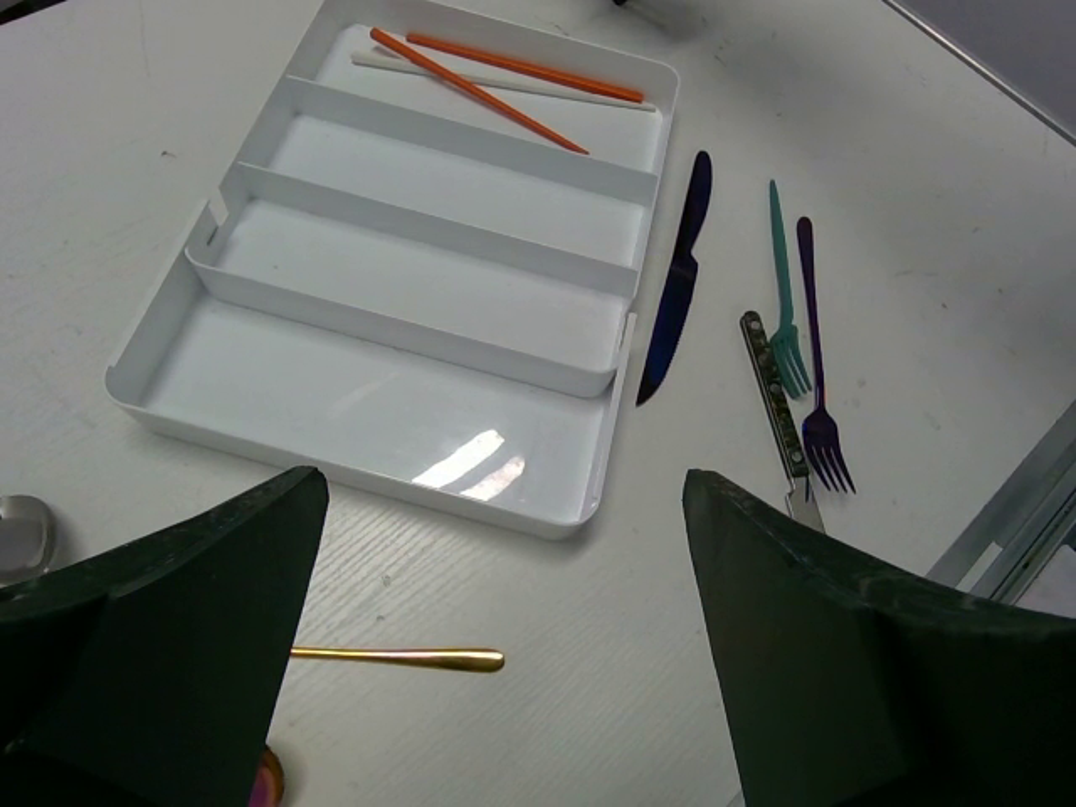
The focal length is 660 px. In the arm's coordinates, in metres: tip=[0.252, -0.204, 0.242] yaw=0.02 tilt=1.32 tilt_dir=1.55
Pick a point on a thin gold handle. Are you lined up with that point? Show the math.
Thin gold handle: at (461, 659)
Going straight down, the gripper lands at: (464, 617)
Gap right in the image ~ 0.000 m
Gap up in the image ~ -0.022 m
Image right, in the arm's axes = (cos(yaw), sin(yaw)) = (cos(0.02), sin(0.02)) = (1.000, 0.020)
Image up, in the arm's axes = (-sin(yaw), cos(yaw)) = (-0.020, 1.000)
Move = gap right * image right + gap up * image up = 0.000 * (1.000, 0.020) + (-0.022) * (-0.020, 1.000) = (0.000, -0.022) m
Goal = tip + move = (0.252, -0.204) + (0.000, -0.022) = (0.252, -0.226) m
Distance to move = sqrt(0.000**2 + (-0.022)**2) = 0.022 m
Lined up (within 0.02 m)? 0.022 >= 0.02, so no
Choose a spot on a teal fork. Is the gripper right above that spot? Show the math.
Teal fork: at (785, 337)
Going straight down, the gripper lands at: (464, 617)
Gap right in the image ~ 0.207 m
Gap up in the image ~ 0.182 m
Image right, in the arm's axes = (cos(yaw), sin(yaw)) = (cos(0.02), sin(0.02)) = (1.000, 0.020)
Image up, in the arm's axes = (-sin(yaw), cos(yaw)) = (-0.020, 1.000)
Move = gap right * image right + gap up * image up = 0.207 * (1.000, 0.020) + 0.182 * (-0.020, 1.000) = (0.203, 0.186) m
Goal = tip + move = (0.252, -0.204) + (0.203, 0.186) = (0.455, -0.018) m
Distance to move = sqrt(0.203**2 + 0.186**2) = 0.275 m
Lined up (within 0.02 m)? 0.275 >= 0.02, so no
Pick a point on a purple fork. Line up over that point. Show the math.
Purple fork: at (819, 427)
Going straight down, the gripper lands at: (464, 617)
Gap right in the image ~ 0.221 m
Gap up in the image ~ 0.119 m
Image right, in the arm's axes = (cos(yaw), sin(yaw)) = (cos(0.02), sin(0.02)) = (1.000, 0.020)
Image up, in the arm's axes = (-sin(yaw), cos(yaw)) = (-0.020, 1.000)
Move = gap right * image right + gap up * image up = 0.221 * (1.000, 0.020) + 0.119 * (-0.020, 1.000) = (0.219, 0.123) m
Goal = tip + move = (0.252, -0.204) + (0.219, 0.123) = (0.471, -0.081) m
Distance to move = sqrt(0.219**2 + 0.123**2) = 0.251 m
Already lined up (within 0.02 m)? 0.251 >= 0.02, so no
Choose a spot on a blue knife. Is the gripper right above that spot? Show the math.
Blue knife: at (678, 293)
Going straight down, the gripper lands at: (464, 617)
Gap right in the image ~ 0.135 m
Gap up in the image ~ 0.212 m
Image right, in the arm's axes = (cos(yaw), sin(yaw)) = (cos(0.02), sin(0.02)) = (1.000, 0.020)
Image up, in the arm's axes = (-sin(yaw), cos(yaw)) = (-0.020, 1.000)
Move = gap right * image right + gap up * image up = 0.135 * (1.000, 0.020) + 0.212 * (-0.020, 1.000) = (0.131, 0.215) m
Goal = tip + move = (0.252, -0.204) + (0.131, 0.215) = (0.383, 0.011) m
Distance to move = sqrt(0.131**2 + 0.215**2) = 0.252 m
Lined up (within 0.02 m)? 0.252 >= 0.02, so no
